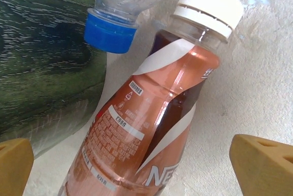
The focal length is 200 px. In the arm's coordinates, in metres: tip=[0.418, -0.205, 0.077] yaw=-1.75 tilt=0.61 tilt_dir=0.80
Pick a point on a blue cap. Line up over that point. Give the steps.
Blue cap: pixel (110, 33)
Going straight down, the gripper lands at: (132, 141)
Gap right in the image ≈ -0.021 m
Gap up in the image ≈ 0.053 m
Image right, in the arm's axes = (cos(yaw), sin(yaw)) = (cos(-1.75), sin(-1.75)) = (-0.178, -0.984)
Image up, in the arm's axes = (-sin(yaw), cos(yaw)) = (0.984, -0.178)
Move = gap right × image right + gap up × image up = -0.021 × (-0.178, -0.984) + 0.053 × (0.984, -0.178) = (0.056, 0.011) m
Goal = tip + move = (0.418, -0.205) + (0.056, 0.011) = (0.474, -0.194) m
Length of the move = √(0.056² + 0.011²) = 0.057 m
Lined up to begin with (within 0.02 m)? 0.057 ≥ 0.02, so no
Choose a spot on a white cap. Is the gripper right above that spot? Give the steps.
White cap: pixel (209, 9)
Going straight down, the gripper lands at: (132, 141)
Gap right in the image ≈ 0.028 m
Gap up in the image ≈ 0.064 m
Image right, in the arm's axes = (cos(yaw), sin(yaw)) = (cos(-1.75), sin(-1.75)) = (-0.178, -0.984)
Image up, in the arm's axes = (-sin(yaw), cos(yaw)) = (0.984, -0.178)
Move = gap right × image right + gap up × image up = 0.028 × (-0.178, -0.984) + 0.064 × (0.984, -0.178) = (0.058, -0.039) m
Goal = tip + move = (0.418, -0.205) + (0.058, -0.039) = (0.476, -0.244) m
Length of the move = √(0.058² + (-0.039)²) = 0.070 m
Lined up (within 0.02 m)? 0.070 ≥ 0.02, so no
